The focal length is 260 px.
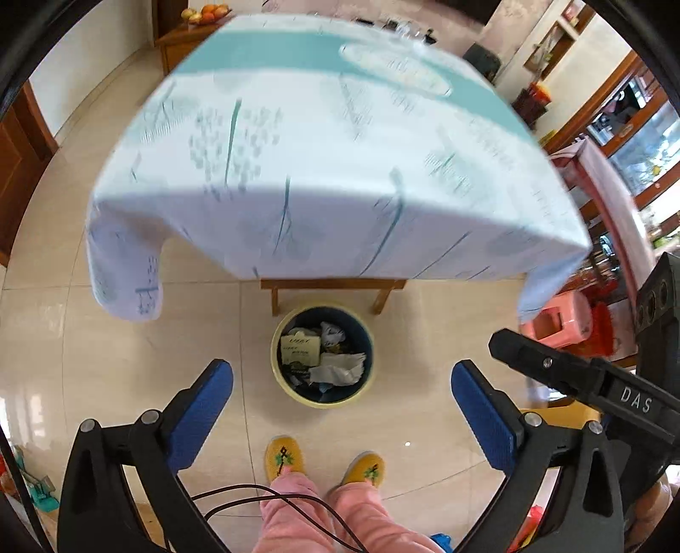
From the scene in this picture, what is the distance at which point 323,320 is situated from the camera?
661mm

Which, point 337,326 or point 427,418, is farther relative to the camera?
point 427,418

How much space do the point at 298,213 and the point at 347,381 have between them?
0.48 m

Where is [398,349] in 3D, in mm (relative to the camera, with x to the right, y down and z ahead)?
(199, 205, 840)

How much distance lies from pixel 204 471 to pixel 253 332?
49.0cm

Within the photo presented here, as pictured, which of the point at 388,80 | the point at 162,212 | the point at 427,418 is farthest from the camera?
the point at 427,418

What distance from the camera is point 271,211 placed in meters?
0.19

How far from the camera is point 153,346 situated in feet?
2.18

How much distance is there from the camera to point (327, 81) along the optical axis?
237mm

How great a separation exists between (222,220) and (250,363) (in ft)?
2.07

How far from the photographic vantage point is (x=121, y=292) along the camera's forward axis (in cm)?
23.6

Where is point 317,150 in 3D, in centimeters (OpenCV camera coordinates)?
(-1.7, -11.0, 19.0)

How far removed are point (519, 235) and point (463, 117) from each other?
19.1 centimetres

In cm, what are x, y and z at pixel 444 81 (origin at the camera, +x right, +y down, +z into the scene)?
(19.2, -37.5, 33.5)

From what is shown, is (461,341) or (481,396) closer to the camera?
(481,396)

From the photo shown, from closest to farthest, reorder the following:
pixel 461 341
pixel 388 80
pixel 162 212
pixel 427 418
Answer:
pixel 162 212, pixel 388 80, pixel 427 418, pixel 461 341

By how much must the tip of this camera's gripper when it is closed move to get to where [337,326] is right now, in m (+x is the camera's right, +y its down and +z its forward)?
(-0.004, 0.063, 0.536)

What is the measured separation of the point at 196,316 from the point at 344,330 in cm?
46.8

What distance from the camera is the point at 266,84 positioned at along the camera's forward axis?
214mm

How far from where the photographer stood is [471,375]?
9.0cm

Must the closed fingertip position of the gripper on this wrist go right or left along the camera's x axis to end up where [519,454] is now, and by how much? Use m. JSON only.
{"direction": "right", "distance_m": 0.052}

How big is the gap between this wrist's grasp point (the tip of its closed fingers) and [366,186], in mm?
127

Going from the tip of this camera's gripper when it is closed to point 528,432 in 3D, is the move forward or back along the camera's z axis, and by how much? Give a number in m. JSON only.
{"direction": "back", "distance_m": 0.075}

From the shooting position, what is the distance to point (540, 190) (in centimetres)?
27.7

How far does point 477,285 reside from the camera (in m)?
1.02

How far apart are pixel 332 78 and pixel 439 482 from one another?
3.686 feet

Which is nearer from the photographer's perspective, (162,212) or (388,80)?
(162,212)
